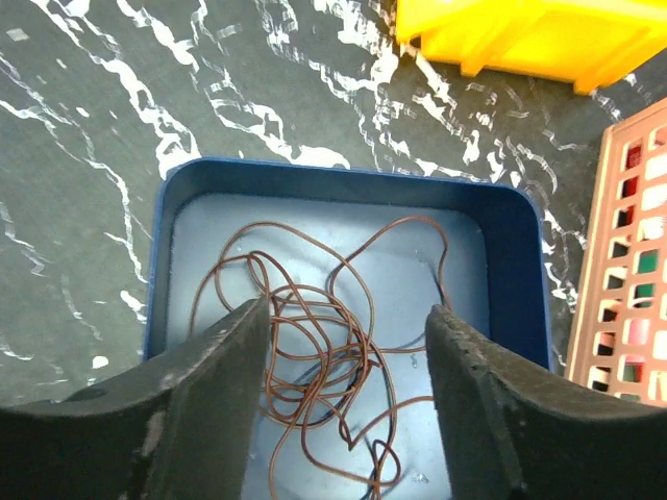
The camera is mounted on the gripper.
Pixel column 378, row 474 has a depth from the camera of 239mm.
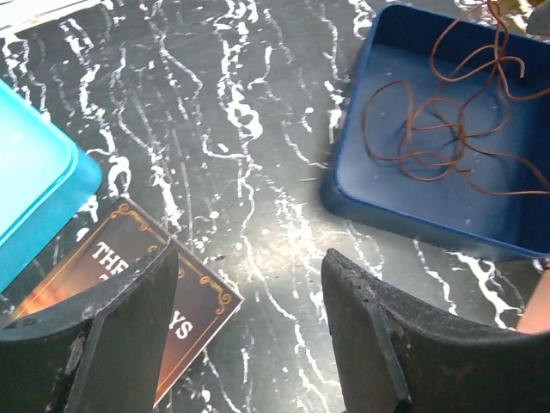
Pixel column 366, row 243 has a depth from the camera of 340mm.
